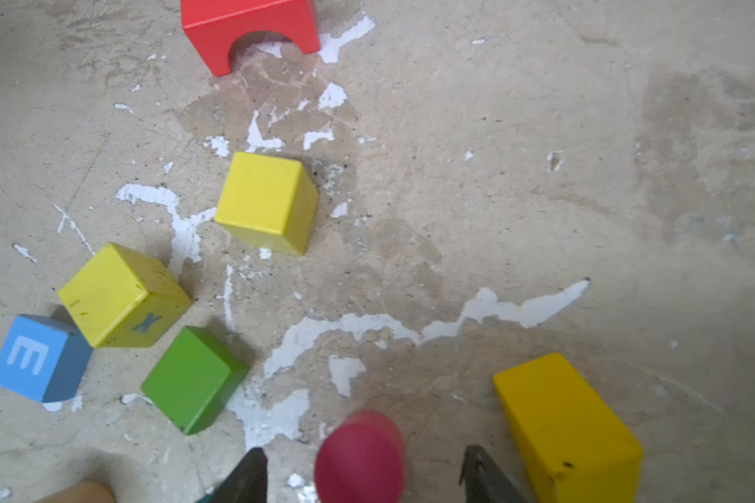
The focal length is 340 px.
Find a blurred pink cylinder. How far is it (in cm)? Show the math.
Pixel: (360, 471)
Edges: (314, 470), (405, 470)
Size in the image = 405 − 314 = 91 px
Actual size ≈ 2.9 cm
Distance from the camera = focal length × actual size / size in the image = 340 × 2.9 / 91 = 10.8 cm
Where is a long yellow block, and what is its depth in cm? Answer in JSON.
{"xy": [568, 445], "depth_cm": 10.9}
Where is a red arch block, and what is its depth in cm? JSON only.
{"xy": [247, 13], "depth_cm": 15.7}
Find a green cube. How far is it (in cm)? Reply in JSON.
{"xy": [194, 379], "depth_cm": 13.8}
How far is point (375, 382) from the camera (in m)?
0.144
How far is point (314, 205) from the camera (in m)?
0.160
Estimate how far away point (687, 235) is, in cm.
14.2
